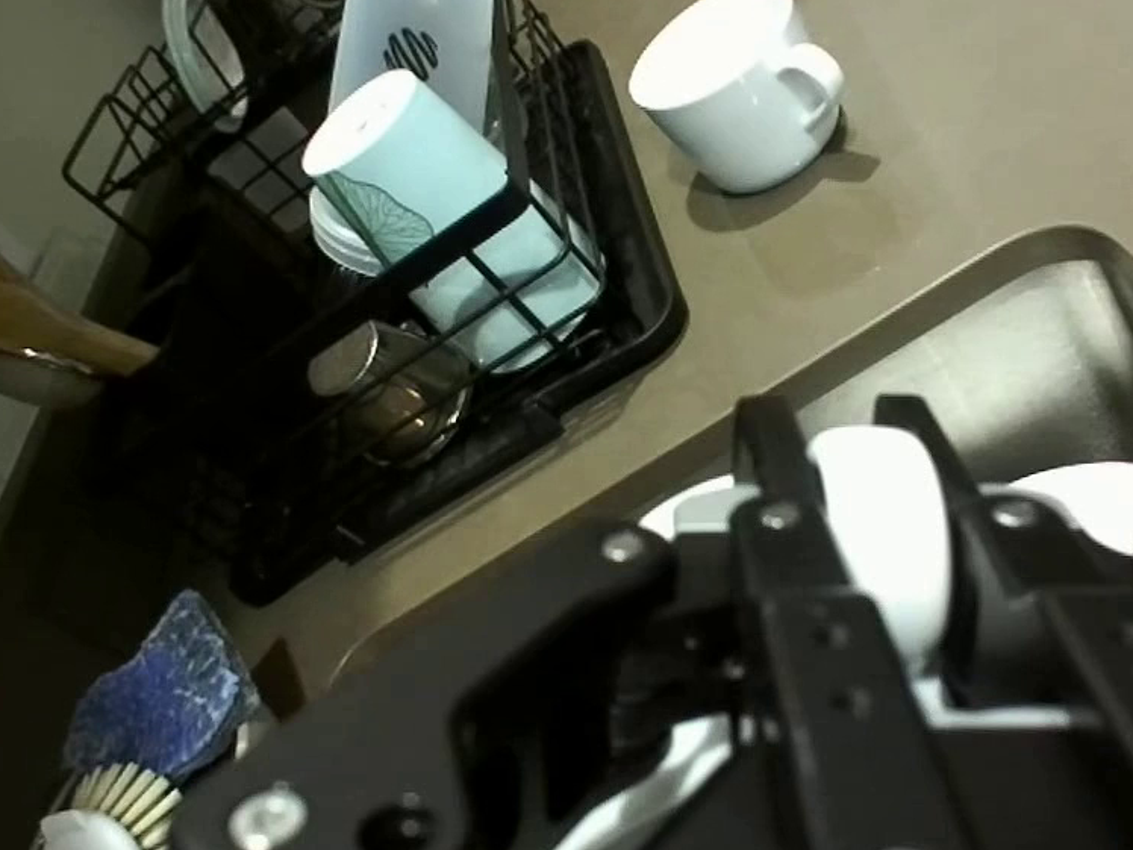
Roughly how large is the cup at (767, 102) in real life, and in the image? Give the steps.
Real span ~ 10.0 cm
Endpoints: (680, 13), (817, 153)
Span in pixels = sqrt((817 - 680)**2 + (153 - 13)**2) = 196 px
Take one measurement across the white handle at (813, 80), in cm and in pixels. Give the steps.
Real span ~ 3.6 cm
Endpoints: (794, 45), (832, 114)
Span in pixels = sqrt((832 - 794)**2 + (114 - 45)**2) = 79 px
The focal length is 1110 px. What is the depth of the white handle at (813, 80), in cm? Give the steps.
Depth = focal length * real span / span in pixels = 1110 * 3.6 / 79 = 50.6 cm
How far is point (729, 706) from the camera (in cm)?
12.6
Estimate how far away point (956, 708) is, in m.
0.127
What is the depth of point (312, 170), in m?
0.496
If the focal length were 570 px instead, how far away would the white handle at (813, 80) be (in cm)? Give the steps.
Depth = focal length * real span / span in pixels = 570 * 3.6 / 79 = 26.0 cm
